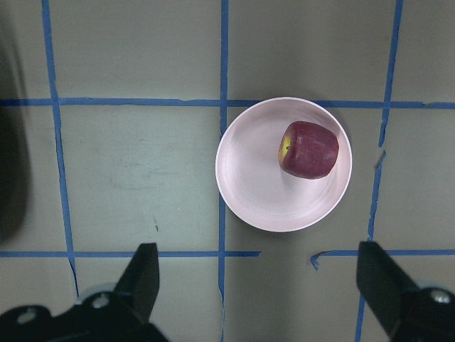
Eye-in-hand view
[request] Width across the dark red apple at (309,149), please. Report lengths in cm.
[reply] 8.0
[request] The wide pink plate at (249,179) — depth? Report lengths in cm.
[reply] 50.1
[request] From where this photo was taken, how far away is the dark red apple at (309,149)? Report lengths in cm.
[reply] 41.7
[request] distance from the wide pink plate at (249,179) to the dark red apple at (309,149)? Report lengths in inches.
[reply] 4.6
